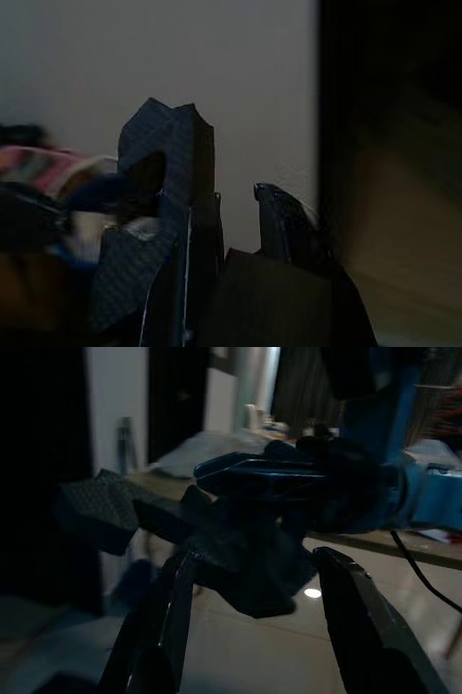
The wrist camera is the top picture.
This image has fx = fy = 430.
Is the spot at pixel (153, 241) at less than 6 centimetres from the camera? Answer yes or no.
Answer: No
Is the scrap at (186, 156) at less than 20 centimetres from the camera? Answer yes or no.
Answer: Yes
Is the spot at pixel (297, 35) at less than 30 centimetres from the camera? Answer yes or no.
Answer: No
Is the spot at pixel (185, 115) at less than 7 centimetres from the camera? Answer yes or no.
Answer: No
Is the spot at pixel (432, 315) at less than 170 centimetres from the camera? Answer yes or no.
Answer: Yes
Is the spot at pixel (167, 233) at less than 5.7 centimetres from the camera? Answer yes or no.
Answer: No
